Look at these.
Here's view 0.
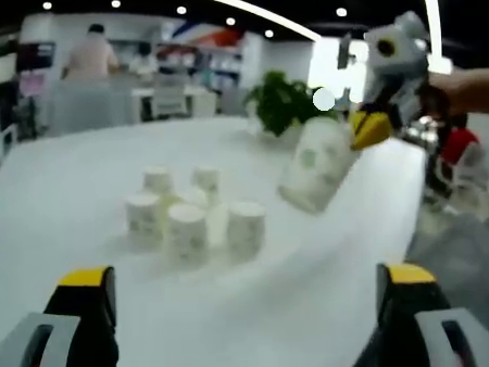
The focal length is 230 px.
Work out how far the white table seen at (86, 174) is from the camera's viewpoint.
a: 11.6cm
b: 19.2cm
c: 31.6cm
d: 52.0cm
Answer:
d
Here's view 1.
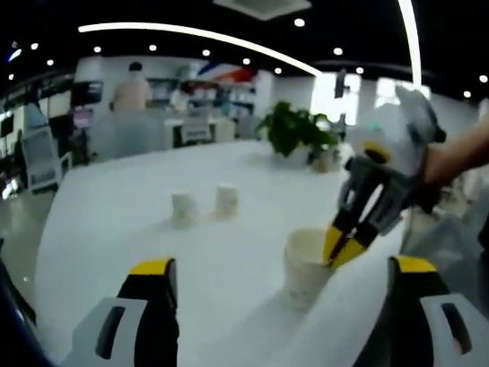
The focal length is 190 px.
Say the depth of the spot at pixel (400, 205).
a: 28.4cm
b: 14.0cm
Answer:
b
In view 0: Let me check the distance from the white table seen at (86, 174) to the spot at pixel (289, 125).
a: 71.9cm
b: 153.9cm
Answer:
a
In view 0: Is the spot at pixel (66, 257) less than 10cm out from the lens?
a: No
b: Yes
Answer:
a
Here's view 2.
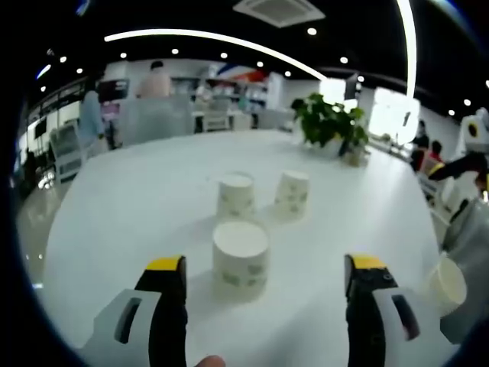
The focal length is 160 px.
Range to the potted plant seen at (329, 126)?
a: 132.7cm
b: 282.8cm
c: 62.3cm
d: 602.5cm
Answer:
c
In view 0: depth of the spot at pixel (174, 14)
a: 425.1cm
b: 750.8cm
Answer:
a
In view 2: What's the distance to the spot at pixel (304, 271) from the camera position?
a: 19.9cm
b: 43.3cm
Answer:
a
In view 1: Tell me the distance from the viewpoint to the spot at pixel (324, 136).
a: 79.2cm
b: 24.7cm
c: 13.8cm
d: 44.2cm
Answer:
a
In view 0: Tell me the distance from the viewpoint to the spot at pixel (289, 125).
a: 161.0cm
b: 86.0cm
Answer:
b
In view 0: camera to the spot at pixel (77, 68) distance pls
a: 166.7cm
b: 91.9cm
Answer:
a
